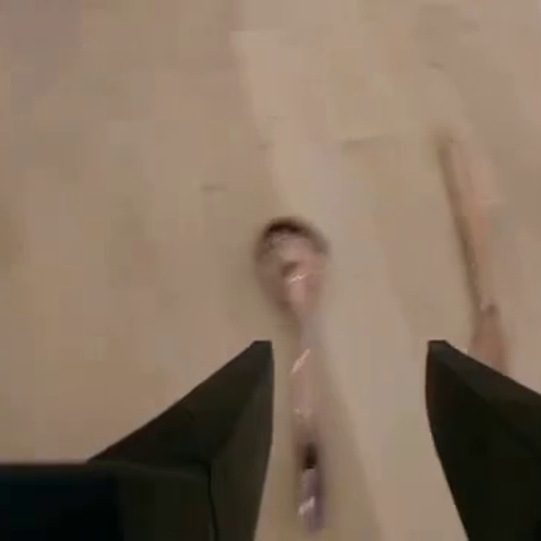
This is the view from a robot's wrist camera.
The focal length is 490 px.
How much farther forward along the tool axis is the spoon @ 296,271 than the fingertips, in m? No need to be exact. about 0.15 m
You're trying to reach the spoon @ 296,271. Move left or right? left
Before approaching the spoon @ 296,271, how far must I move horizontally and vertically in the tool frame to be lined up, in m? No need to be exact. 0.01 m to the left, 0.04 m down
